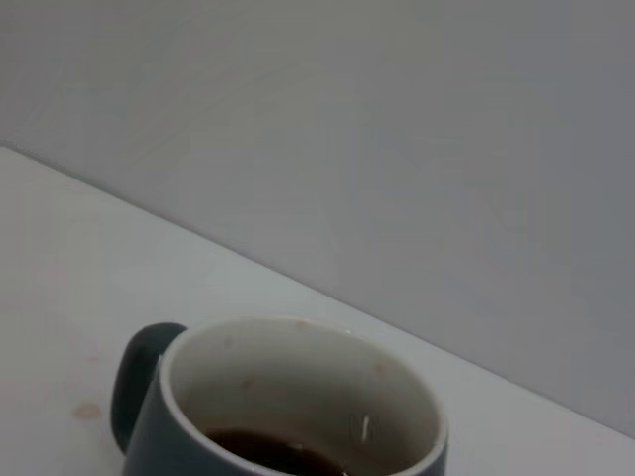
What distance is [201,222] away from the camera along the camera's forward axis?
494mm

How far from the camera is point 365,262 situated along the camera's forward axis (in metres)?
0.420

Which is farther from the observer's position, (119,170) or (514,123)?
(119,170)

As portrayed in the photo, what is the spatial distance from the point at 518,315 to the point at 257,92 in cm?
23.8

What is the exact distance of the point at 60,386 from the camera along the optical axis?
288 millimetres

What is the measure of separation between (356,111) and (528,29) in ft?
0.381

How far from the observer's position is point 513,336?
37.3cm

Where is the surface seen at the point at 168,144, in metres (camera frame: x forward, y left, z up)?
(0.497, 0.129, 0.079)

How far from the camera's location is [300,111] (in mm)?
424

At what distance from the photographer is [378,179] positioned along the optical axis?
40.2cm

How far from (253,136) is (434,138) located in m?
0.142

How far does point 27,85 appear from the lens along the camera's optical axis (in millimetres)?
580

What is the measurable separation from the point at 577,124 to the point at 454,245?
10.1 centimetres

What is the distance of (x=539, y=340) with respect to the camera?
0.365m

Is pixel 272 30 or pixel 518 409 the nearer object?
pixel 518 409

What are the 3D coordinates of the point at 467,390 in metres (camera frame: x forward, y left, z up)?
(0.368, -0.087, -0.092)
